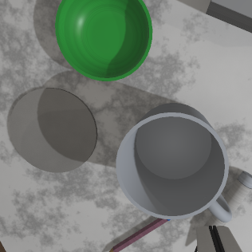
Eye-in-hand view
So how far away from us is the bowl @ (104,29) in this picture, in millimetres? 244 mm
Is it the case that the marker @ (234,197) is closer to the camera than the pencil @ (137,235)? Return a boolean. true
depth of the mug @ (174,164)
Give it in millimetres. 253 mm
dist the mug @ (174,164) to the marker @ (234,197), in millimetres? 72 mm
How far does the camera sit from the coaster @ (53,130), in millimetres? 274 mm
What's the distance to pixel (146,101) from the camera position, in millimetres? 252 mm
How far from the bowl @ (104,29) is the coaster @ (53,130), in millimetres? 115 mm
